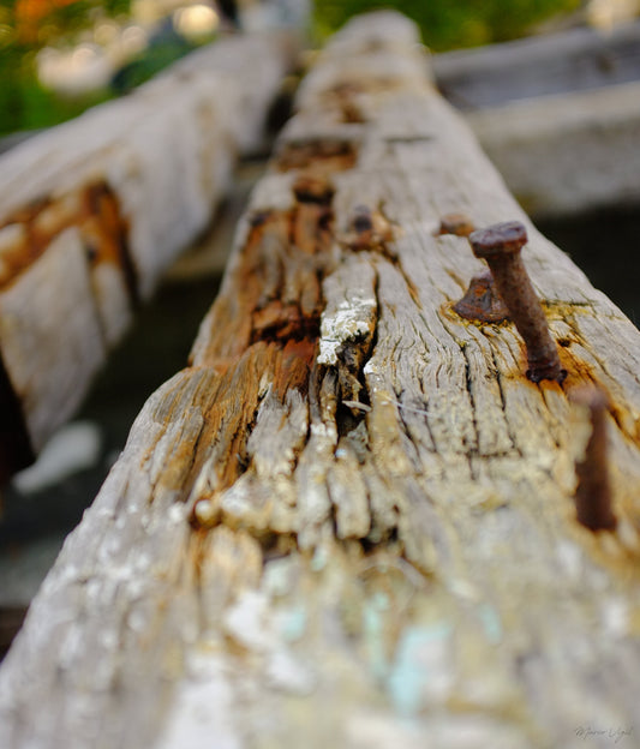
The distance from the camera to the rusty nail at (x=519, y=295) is 24.4 cm.
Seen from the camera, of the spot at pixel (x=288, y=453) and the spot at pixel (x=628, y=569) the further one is the spot at pixel (x=288, y=453).
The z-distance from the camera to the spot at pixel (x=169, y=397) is 26.8 cm.
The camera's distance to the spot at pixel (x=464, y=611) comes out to 19.8 cm.
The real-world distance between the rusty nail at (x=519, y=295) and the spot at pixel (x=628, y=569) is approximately 7.4 cm.
